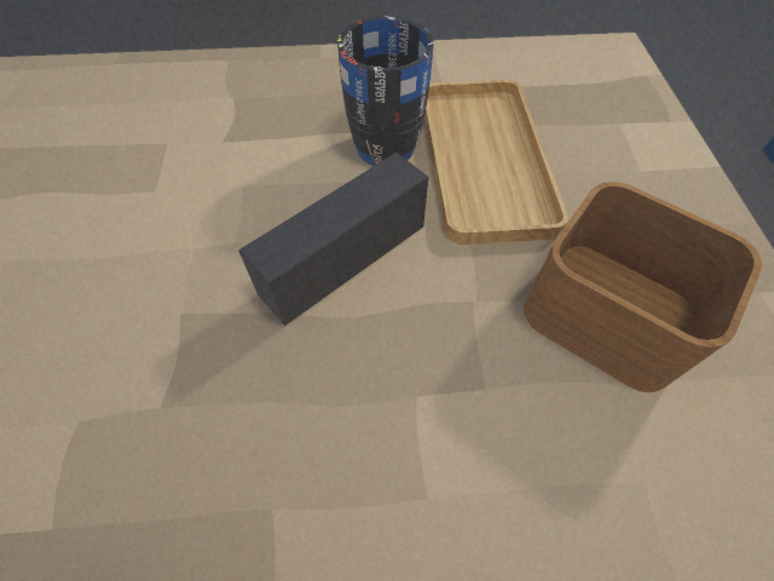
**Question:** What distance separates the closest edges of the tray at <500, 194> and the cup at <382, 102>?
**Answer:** 9 millimetres

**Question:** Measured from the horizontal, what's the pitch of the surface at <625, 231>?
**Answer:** 90°

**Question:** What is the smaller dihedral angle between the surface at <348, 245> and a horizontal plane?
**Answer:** 90°

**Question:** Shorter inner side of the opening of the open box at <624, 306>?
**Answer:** 73 millimetres

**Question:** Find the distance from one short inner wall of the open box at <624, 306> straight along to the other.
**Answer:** 86 millimetres

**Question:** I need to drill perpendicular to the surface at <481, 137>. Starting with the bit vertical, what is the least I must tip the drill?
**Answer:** 0°

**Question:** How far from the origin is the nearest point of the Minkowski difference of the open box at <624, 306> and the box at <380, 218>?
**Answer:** 86 millimetres

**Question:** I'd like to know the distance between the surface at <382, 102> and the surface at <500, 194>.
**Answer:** 108 millimetres

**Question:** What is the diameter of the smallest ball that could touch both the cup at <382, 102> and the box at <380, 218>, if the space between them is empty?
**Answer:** 30 millimetres

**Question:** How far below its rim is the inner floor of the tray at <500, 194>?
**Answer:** 10 millimetres

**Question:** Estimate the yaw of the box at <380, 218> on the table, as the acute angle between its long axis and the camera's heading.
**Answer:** 48°

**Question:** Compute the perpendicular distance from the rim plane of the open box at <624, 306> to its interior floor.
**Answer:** 57 millimetres

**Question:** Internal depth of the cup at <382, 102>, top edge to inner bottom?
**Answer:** 81 millimetres

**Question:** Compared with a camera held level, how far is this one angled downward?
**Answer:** 58°

